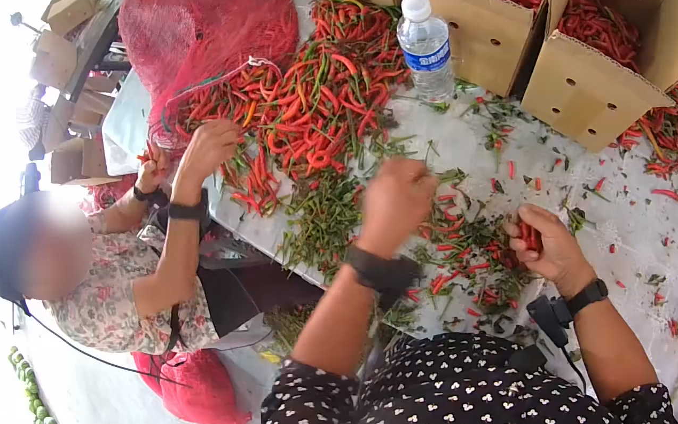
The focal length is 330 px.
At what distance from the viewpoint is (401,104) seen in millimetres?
513

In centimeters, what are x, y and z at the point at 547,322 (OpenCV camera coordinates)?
(24.5, 13.2, 31.8)

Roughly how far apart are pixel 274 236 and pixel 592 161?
543mm

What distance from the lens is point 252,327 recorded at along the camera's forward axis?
48.65 inches

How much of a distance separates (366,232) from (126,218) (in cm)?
70.8

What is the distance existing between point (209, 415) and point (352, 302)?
1237mm

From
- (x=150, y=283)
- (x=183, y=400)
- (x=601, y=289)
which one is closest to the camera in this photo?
(x=601, y=289)

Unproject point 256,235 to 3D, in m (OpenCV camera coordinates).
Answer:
(-0.145, 0.041, 0.564)

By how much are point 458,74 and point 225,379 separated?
138.5 cm

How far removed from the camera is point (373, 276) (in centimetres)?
36.5

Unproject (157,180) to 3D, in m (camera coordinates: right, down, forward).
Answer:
(-0.399, -0.071, 0.637)

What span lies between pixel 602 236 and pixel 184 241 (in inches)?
26.46

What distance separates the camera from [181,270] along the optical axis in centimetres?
52.9

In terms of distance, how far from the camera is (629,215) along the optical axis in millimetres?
372

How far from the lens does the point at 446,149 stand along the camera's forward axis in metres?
0.480

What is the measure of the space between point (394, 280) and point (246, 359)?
107.8cm

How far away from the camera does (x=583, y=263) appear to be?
1.023 ft

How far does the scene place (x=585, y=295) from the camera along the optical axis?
0.981 ft

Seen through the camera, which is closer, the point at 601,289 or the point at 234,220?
the point at 601,289

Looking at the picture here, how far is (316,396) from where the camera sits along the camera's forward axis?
28.8 centimetres

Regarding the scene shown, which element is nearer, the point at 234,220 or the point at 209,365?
the point at 234,220

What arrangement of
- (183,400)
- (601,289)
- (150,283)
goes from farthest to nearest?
1. (183,400)
2. (150,283)
3. (601,289)
